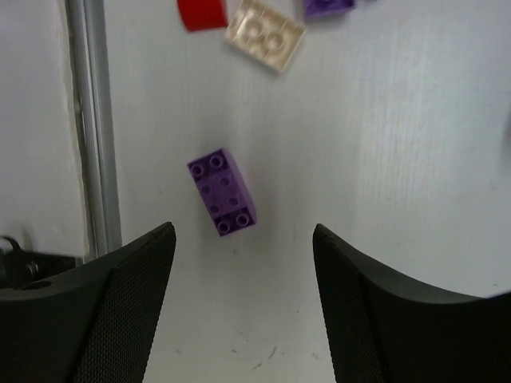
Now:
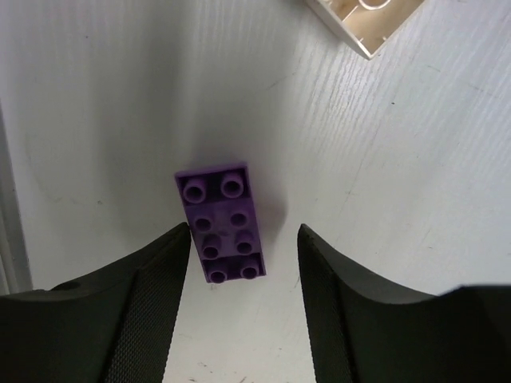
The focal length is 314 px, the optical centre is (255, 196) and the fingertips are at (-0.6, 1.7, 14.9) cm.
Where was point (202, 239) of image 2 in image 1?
[207, 200]
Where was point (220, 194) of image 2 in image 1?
[210, 167]
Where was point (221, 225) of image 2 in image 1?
[216, 188]
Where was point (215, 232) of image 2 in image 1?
[214, 193]
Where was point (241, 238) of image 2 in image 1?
[229, 195]
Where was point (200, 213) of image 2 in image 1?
[203, 183]
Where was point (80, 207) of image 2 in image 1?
[150, 197]
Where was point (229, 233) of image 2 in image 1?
[221, 192]
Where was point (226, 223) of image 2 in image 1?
[218, 186]
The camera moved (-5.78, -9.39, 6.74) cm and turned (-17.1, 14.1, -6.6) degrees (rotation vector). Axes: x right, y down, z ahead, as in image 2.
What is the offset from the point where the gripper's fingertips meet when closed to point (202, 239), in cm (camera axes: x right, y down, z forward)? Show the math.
Match in image 1: (207, 200)
Lens distortion: small
Without the rotation = (207, 200) rotated by (17.1, -14.1, 6.6) degrees = (124, 89)
Shift in y = 89 − 239 = -150 px
Pixels from centre = 89 − 196 = -107 px
Depth = (focal length × move down − pixels from centre × move ahead) ÷ shift = (314 × (-9.39) − (-107) × 6.74) ÷ (-150) = (-2948.46 − (-721.18)) ÷ (-150) = -2227.28 ÷ (-150) = 14.8 cm
Right of the camera = (x − centre x) × depth ÷ focal length = (202 − 255) × 14.8 ÷ 314 = -2.5 cm
Down from the camera = (y − centre y) × depth ÷ focal length = (239 − 196) × 14.8 ÷ 314 = 2.0 cm
From the fingertips = (right, down, depth) − fingertips = (-2.5, 2.0, 14.8) − (-0.6, 1.7, 14.9) = (-1.9, 0.3, -0.1) cm
If I closed now, would that point be between the fingertips? yes
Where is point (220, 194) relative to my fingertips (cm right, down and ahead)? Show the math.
Match in image 1: (210, 167)
Lens distortion: small
Without the rotation = (210, 167) rotated by (17.1, -14.1, 6.6) degrees = (129, 50)
Shift in y = 50 − 194 = -144 px
Pixels from centre = 50 − 196 = -146 px
Depth = (focal length × move down − pixels from centre × move ahead) ÷ shift = (314 × (-9.39) − (-146) × 6.74) ÷ (-144) = (-2948.46 − (-984.04)) ÷ (-144) = -1964.42 ÷ (-144) = 13.6 cm
Right of the camera = (x − centre x) × depth ÷ focal length = (220 − 255) × 13.6 ÷ 314 = -1.5 cm
Down from the camera = (y − centre y) × depth ÷ focal length = (194 − 196) × 13.6 ÷ 314 = -0.1 cm
From the fingertips = (right, down, depth) − fingertips = (-1.5, -0.1, 13.6) − (-0.6, 1.7, 14.9) = (-0.9, -1.8, -1.3) cm
If I closed now, would that point be between the fingertips? no
